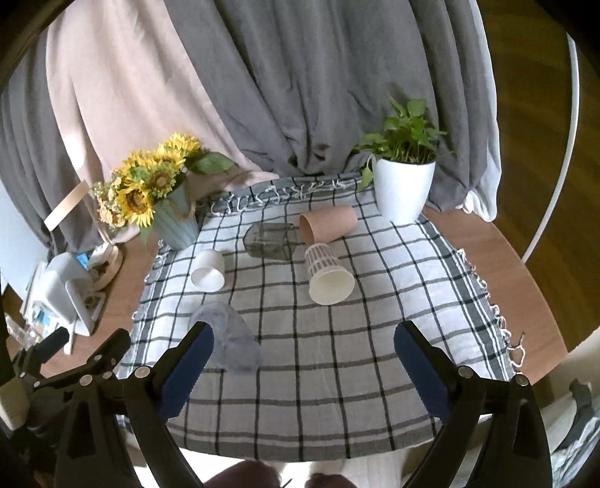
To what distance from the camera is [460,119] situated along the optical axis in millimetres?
328

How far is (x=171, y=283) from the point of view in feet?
1.514

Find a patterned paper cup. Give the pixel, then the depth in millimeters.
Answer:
(327, 273), 340 millimeters

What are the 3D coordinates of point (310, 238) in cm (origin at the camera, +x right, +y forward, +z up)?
(1.5, 47.1, 3.8)

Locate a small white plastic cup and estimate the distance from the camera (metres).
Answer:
(208, 275), 0.403 metres

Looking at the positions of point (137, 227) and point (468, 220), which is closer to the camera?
point (468, 220)

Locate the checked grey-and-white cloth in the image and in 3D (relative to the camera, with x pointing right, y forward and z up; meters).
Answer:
(338,357), at (0.050, 0.310, -0.144)

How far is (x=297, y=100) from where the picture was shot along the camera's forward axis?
0.450m

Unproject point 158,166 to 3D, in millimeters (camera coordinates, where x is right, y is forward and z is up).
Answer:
(-284, 363, 177)

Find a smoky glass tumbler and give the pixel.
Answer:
[269,240]

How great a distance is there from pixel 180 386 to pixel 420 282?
1.295ft

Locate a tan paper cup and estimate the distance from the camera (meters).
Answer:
(328, 225), 0.436 meters

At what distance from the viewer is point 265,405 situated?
0.270 metres

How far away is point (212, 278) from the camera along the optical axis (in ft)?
1.341

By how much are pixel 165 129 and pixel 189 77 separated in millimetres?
156

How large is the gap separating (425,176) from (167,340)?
585 mm

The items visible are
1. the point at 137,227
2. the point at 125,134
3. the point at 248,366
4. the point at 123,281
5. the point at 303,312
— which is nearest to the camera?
the point at 248,366

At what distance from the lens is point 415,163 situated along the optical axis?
0.370 m

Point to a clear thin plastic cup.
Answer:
(229,340)

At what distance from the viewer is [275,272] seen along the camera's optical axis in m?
0.441

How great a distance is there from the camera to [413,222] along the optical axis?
0.484 m

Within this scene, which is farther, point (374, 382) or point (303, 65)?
point (303, 65)

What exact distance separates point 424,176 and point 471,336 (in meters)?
0.305
